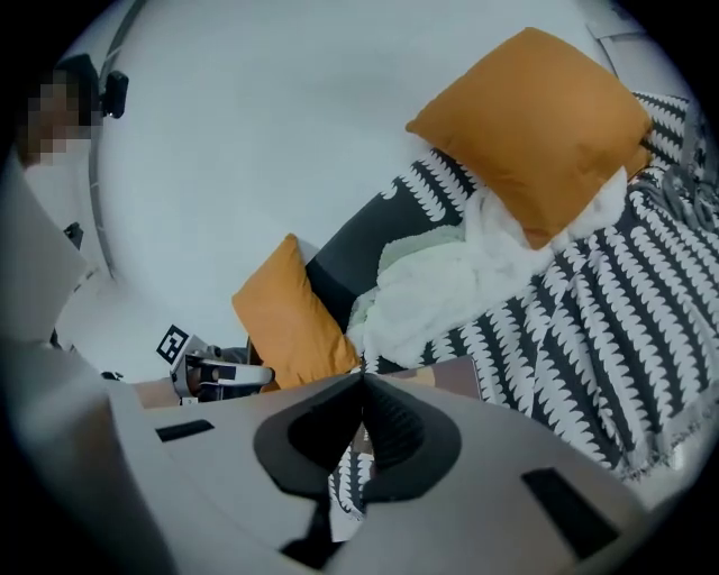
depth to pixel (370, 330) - 47 centimeters
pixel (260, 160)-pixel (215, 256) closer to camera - pixel (260, 160)
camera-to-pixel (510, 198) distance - 24 centimeters
